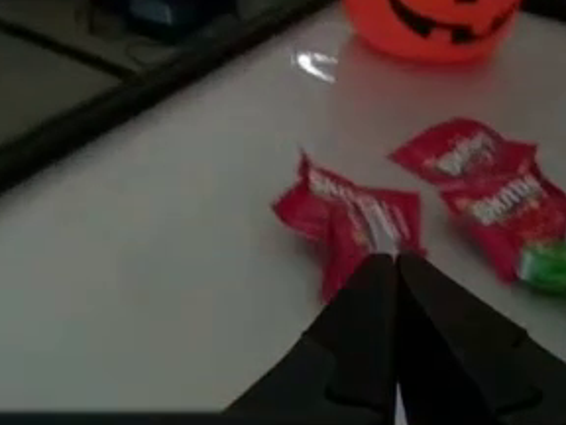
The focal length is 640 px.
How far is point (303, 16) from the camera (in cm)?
60.4
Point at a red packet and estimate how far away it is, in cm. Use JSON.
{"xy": [458, 150], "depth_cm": 43.2}
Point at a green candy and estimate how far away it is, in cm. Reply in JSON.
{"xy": [555, 270], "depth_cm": 32.5}
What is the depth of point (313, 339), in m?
0.074
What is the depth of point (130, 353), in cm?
28.0
